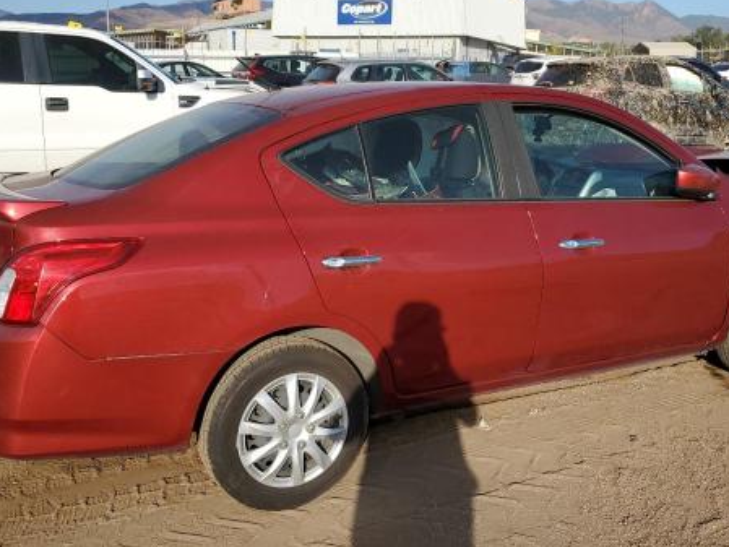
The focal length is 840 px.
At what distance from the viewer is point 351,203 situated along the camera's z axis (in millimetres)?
3418

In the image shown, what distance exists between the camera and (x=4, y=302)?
2.95 meters

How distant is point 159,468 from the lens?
3783 mm

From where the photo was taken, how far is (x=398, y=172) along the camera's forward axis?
3.62 m

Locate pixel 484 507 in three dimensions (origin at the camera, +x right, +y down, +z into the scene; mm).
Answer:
(494, 960, 3425)

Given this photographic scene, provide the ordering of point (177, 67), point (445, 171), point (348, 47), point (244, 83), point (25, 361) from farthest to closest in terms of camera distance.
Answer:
point (348, 47)
point (177, 67)
point (244, 83)
point (445, 171)
point (25, 361)

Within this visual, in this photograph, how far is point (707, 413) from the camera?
433 centimetres

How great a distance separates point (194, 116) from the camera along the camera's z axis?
404 centimetres

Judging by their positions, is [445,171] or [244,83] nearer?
[445,171]

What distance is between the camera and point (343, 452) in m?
3.46

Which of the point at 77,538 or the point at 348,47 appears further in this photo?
the point at 348,47

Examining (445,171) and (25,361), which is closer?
(25,361)

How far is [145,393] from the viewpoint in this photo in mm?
3085

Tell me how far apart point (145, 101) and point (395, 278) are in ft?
21.8

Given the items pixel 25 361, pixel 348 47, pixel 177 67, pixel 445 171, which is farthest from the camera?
pixel 348 47

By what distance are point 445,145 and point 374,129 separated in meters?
0.36

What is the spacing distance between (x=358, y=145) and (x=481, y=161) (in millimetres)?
601

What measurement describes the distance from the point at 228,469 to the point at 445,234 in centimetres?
130

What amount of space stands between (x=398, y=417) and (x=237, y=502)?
109 cm

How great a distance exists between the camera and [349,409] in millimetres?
3426

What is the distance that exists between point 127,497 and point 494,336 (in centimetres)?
171

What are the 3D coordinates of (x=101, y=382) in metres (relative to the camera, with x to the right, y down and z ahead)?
(-0.93, 0.39, 3.01)

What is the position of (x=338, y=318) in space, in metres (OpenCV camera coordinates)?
(-0.10, 0.18, 3.32)
